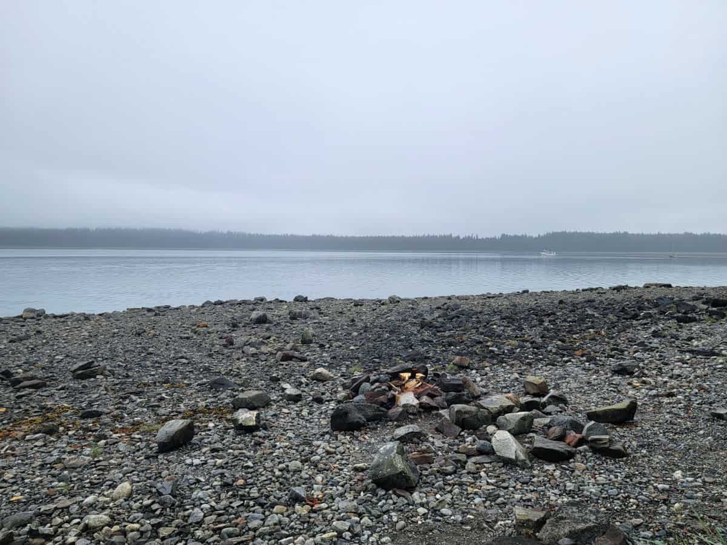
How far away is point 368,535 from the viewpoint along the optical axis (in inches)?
169

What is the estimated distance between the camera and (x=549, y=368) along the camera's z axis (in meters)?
9.81

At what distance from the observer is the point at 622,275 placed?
4825 centimetres

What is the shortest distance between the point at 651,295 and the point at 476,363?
12.7 meters

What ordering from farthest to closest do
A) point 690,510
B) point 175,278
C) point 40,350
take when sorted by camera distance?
1. point 175,278
2. point 40,350
3. point 690,510

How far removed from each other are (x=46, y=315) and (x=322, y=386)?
17.0 meters

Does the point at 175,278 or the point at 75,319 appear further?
the point at 175,278

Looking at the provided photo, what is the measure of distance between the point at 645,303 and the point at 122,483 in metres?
17.3

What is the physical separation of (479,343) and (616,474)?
726 centimetres

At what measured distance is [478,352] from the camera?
37.2 feet

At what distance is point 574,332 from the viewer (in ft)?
41.7

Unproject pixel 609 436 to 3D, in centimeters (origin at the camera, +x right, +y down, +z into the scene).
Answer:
(324, 216, 573)

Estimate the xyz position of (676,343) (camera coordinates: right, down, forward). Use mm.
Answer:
(7638, 1738, 10625)

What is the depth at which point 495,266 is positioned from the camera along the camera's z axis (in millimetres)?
77062

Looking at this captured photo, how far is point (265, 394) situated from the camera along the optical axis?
318 inches

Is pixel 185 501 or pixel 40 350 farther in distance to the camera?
pixel 40 350

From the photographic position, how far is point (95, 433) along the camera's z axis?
6.72 m

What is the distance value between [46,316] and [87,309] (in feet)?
21.5

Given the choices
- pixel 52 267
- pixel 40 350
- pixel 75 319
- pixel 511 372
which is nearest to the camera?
pixel 511 372

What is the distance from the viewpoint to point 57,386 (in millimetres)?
9039

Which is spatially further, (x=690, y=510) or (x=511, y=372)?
(x=511, y=372)

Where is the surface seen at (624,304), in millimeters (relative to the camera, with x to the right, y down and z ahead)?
(9531, 1184, 15906)

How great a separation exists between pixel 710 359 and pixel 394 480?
8.03 metres
